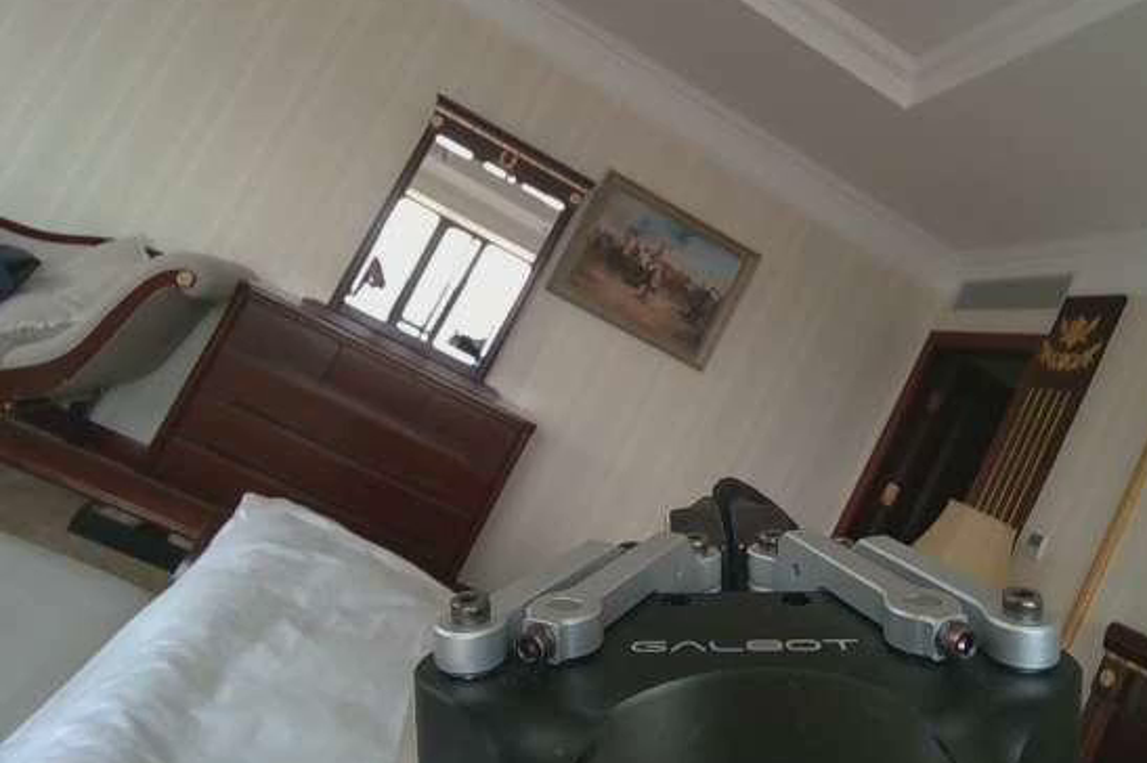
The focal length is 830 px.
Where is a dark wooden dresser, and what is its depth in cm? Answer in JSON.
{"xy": [305, 409], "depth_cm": 292.5}
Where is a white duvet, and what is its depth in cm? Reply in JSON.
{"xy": [248, 699], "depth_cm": 94.1}
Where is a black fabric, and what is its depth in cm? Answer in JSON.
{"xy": [15, 263], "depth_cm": 271.1}
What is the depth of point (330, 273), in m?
3.390
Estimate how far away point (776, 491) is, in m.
3.895
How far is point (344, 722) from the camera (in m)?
0.975
